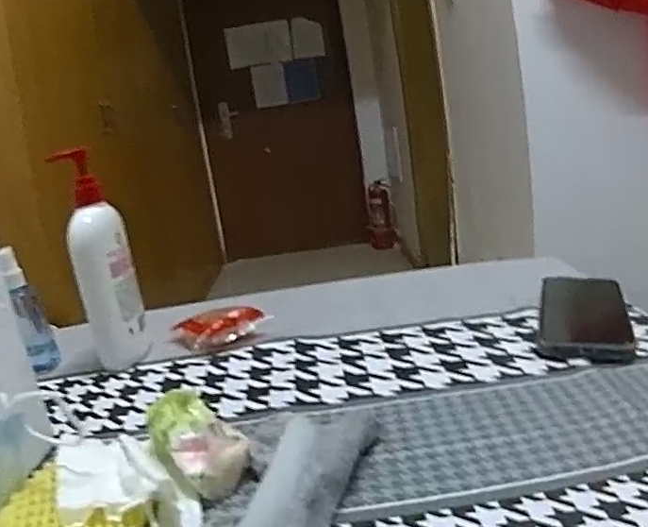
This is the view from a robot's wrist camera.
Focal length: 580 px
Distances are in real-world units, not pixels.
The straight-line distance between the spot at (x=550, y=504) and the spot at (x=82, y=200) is 42.4 centimetres.
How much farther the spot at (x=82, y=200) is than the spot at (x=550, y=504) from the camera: 22.3 centimetres.
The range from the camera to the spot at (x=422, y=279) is 61.4 centimetres.
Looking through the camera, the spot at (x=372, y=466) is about 30.1 centimetres away.
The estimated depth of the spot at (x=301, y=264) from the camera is 376.2 centimetres.
